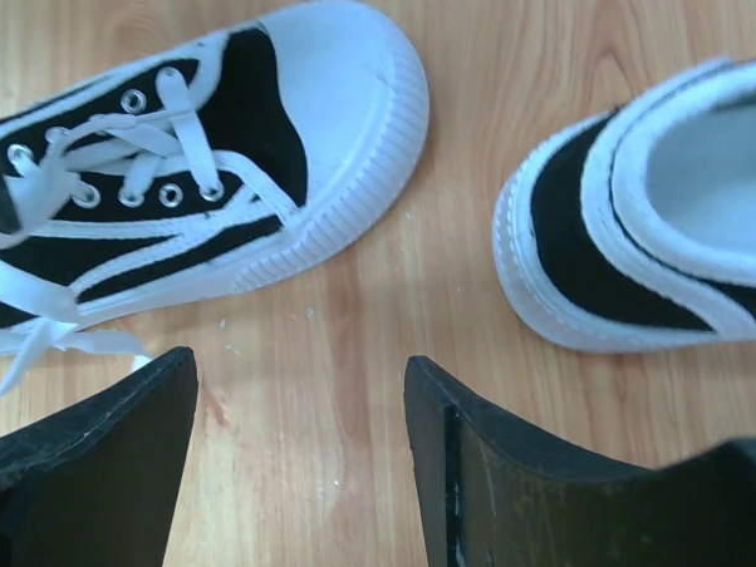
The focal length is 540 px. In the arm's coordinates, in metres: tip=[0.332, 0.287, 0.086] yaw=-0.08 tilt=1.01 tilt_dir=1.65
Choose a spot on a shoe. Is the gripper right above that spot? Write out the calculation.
Shoe: at (212, 163)
Going straight down, the gripper lands at: (351, 361)
Error right in the image ~ -0.041 m
Error up in the image ~ 0.070 m
Image right, in the arm's axes = (cos(yaw), sin(yaw)) = (cos(-0.08), sin(-0.08)) = (0.997, -0.080)
Image up, in the arm's axes = (-sin(yaw), cos(yaw)) = (0.080, 0.997)
Move = error right * image right + error up * image up = -0.041 * (0.997, -0.080) + 0.070 * (0.080, 0.997) = (-0.035, 0.073) m
Target = tip + move = (0.332, 0.287) + (-0.035, 0.073) = (0.297, 0.360) m
Length of the move = sqrt((-0.035)**2 + 0.073**2) = 0.081 m
Lined up (within 0.02 m)? 0.081 >= 0.02, so no
